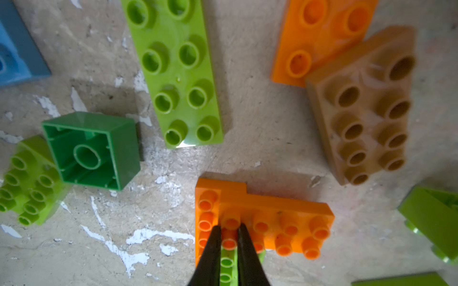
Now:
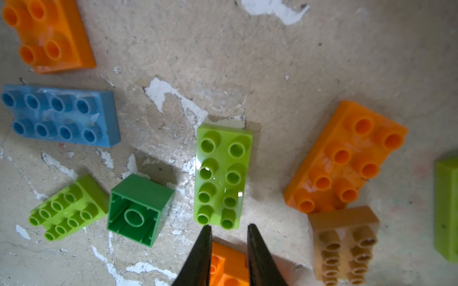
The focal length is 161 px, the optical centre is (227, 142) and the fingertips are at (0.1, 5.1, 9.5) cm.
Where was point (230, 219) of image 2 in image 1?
[206, 125]
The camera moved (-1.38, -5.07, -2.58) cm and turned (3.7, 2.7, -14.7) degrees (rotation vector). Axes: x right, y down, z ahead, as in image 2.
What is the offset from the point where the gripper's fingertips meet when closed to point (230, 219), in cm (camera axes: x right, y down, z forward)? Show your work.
Match in image 1: (206, 125)
Lens distortion: small
With the camera's turn undone = (206, 125) rotated by (-3.7, -2.7, 14.7) degrees = (202, 130)
Parallax in y = 130 - 219 = -89 px
Pixels from centre = 130 - 142 = -12 px
Depth = (focal length × move down - pixels from centre × move ahead) / parallax = (161 × (-5.07) - (-12) × (-2.58)) / (-89) = (-816.27 - 30.96) / (-89) = -847.23 / (-89) = 9.5 cm
Right of the camera ≈ 0.1 cm
Down from the camera ≈ 4.3 cm
Offset = (right, down, depth) - fingertips = (0.1, 4.3, 9.5) - (0.1, 5.1, 9.5) = (0.0, -0.8, 0.0) cm
If I closed now, would that point be between the fingertips? yes
